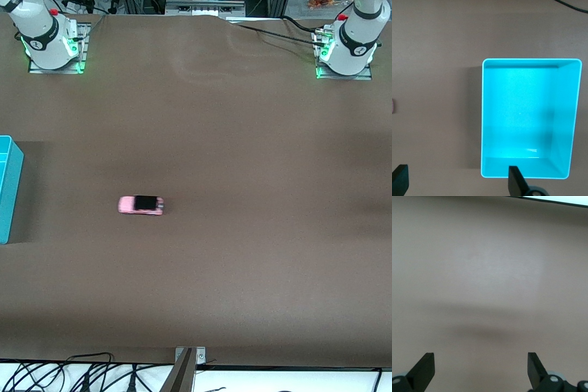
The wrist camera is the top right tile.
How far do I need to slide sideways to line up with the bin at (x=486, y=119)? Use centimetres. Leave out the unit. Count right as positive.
+5.8
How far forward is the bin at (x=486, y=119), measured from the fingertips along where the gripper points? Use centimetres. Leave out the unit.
32.9
